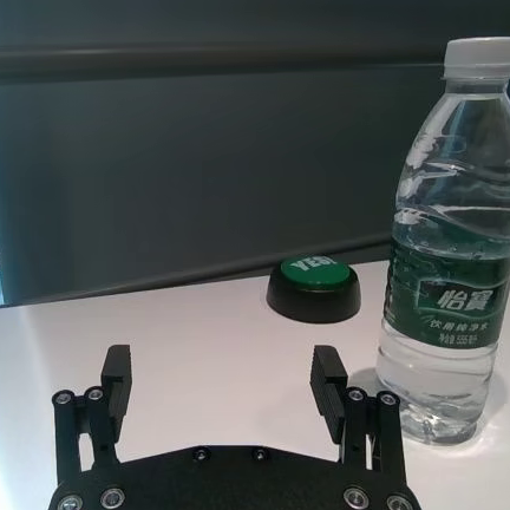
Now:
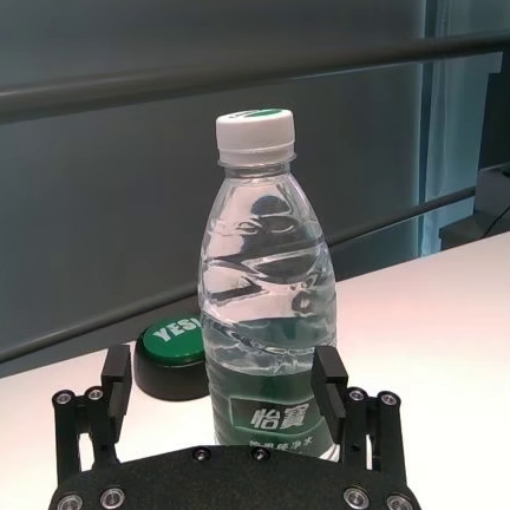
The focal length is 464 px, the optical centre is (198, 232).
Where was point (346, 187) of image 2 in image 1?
hidden
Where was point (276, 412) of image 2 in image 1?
[464, 294]
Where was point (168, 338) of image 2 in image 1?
[306, 268]
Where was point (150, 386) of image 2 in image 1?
[286, 307]
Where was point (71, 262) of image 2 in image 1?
[166, 221]
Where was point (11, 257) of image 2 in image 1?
[115, 208]
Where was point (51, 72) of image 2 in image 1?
[175, 39]
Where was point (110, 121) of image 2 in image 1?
[221, 91]
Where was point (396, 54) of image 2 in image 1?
hidden
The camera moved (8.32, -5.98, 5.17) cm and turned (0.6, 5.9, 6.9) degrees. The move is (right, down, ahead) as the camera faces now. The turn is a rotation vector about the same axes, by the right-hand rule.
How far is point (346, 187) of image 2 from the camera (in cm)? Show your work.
In image 1: hidden, so can't triangulate
Depth by eye ~ 119.9 cm
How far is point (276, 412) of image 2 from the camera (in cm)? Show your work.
In image 1: (464, 294)
Lens distortion: small
With the camera's turn undone = (464, 294) rotated by (-0.6, -5.9, -6.9) degrees = (410, 268)
Shift in y = 268 - 412 = -144 px
Pixels from centre = 268 - 232 = 36 px
Depth = (focal length * move down - pixels from centre * move ahead) / shift = (464 * (-5.98) - 36 * 5.17) / (-144) = (-2774.72 - 186.12) / (-144) = -2960.84 / (-144) = 20.6 cm
